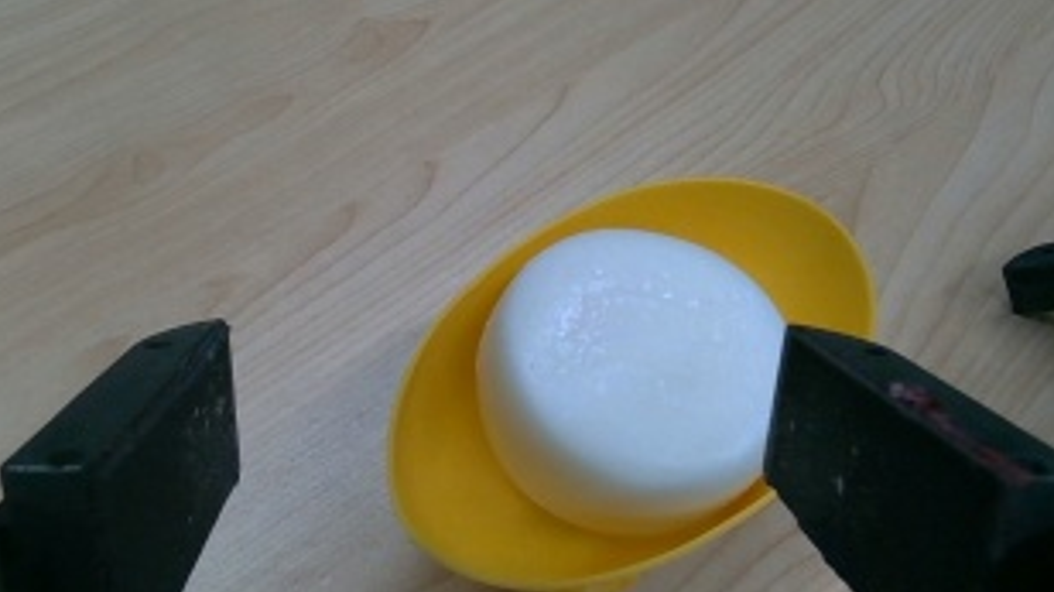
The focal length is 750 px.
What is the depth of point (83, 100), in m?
0.269
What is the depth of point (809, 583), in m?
0.189
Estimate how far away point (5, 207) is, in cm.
24.3
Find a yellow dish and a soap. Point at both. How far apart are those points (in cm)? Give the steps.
Yellow dish: pixel (477, 525), depth: about 15.6 cm
Soap: pixel (631, 347), depth: about 14.9 cm
Offset in the image plane: about 4.8 cm
Depth offset = 15.6 - 14.9 = 0.7 cm
Distance = sqrt(offset in the image plane^2 + depth offset^2) = sqrt(4.8^2 + 0.7^2) = 4.9 cm
